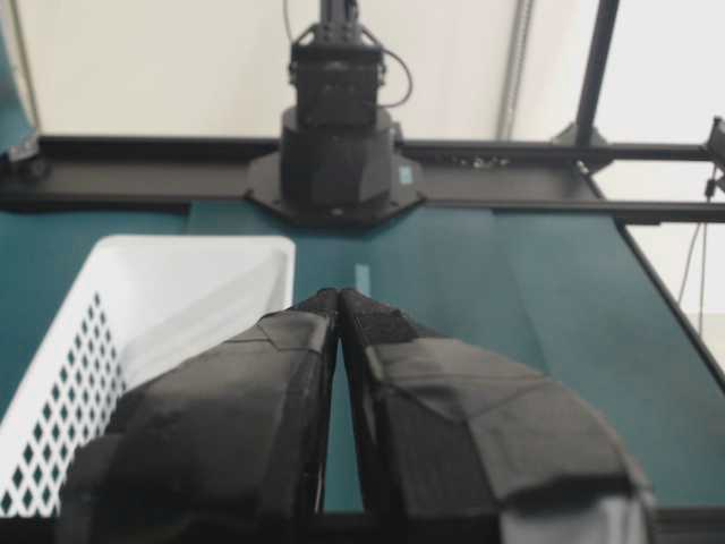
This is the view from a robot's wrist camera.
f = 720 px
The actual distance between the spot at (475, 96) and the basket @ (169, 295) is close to 100.9 centimeters.
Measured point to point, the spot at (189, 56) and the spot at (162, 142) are 54.2 centimeters apart.
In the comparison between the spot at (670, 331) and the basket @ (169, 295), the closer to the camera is the basket @ (169, 295).
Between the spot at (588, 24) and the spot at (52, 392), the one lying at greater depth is the spot at (588, 24).
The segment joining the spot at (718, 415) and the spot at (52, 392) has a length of 47.1 centimeters.
